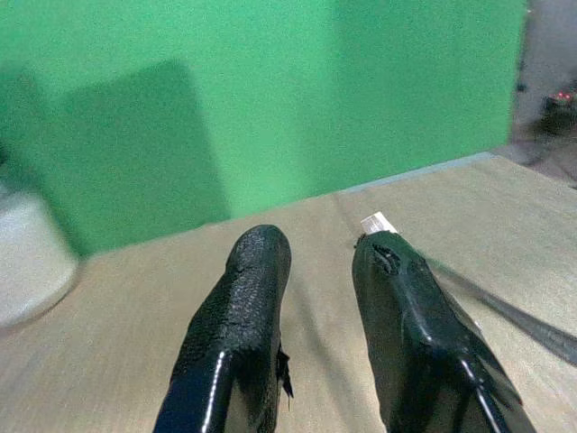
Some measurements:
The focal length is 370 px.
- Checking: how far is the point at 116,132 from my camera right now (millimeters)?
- ~394 millimeters
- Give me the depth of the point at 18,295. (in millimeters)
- ~348 millimeters
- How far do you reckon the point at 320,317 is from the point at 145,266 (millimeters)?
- ~218 millimeters
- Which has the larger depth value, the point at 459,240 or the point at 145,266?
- The point at 145,266
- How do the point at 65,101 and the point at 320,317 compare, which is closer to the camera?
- The point at 320,317
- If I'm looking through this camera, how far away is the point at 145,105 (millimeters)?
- ~388 millimeters
